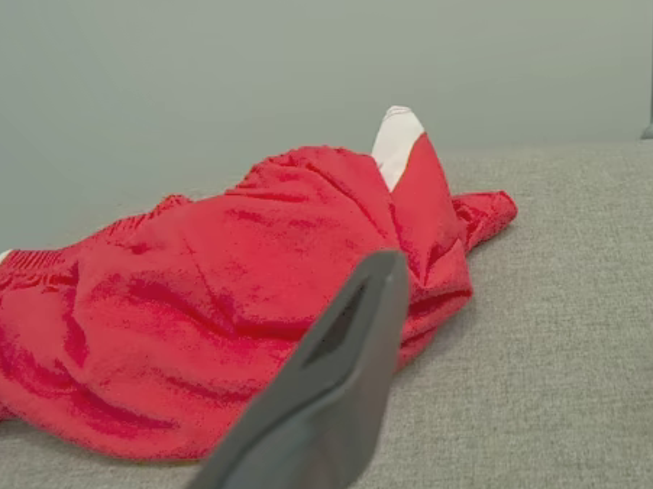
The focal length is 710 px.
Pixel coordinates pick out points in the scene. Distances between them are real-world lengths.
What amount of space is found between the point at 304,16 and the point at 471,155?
346 mm

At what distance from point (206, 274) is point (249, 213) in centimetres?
3.3

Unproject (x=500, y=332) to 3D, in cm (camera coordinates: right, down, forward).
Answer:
(7.0, 3.6, 28.1)

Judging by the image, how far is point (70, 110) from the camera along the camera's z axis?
82.4cm

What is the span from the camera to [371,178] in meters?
0.334

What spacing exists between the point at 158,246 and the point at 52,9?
1.754ft

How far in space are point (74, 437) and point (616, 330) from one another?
0.203 m

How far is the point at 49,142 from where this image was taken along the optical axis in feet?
2.778

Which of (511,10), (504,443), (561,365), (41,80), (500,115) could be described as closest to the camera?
(504,443)

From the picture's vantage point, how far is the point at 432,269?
0.284 meters

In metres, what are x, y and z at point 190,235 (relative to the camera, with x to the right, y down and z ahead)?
(-0.053, -0.004, 0.317)

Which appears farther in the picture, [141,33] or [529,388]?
[141,33]

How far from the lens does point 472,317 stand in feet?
0.961

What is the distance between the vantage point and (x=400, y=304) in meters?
0.101

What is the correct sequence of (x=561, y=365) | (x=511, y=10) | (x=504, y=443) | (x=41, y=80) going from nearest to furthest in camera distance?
(x=504, y=443)
(x=561, y=365)
(x=511, y=10)
(x=41, y=80)

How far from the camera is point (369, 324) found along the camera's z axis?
92 millimetres

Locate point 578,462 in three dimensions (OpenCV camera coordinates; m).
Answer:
(0.081, 0.073, 0.220)

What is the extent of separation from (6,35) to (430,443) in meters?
0.699

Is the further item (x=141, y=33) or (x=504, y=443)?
(x=141, y=33)

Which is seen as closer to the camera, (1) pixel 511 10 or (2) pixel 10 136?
(1) pixel 511 10

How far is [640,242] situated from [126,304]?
223 millimetres

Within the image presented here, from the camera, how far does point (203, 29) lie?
29.60 inches

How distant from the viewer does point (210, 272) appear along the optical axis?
0.985 ft
